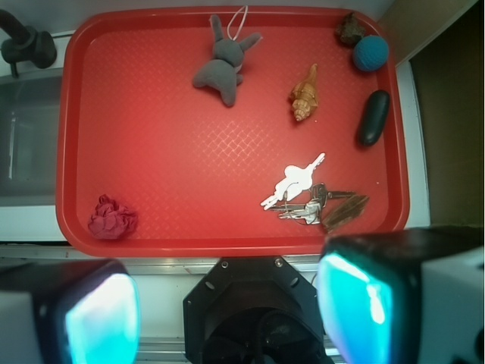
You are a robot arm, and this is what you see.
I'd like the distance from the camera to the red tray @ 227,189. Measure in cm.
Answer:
I'd estimate 30.0 centimetres.
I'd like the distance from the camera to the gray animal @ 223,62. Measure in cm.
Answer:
I'd estimate 28.1 centimetres.
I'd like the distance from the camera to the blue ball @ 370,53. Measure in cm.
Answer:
I'd estimate 29.1 centimetres.
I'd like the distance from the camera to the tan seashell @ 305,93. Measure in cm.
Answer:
I'd estimate 28.2 centimetres.
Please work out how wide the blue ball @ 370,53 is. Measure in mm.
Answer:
Just about 43 millimetres.
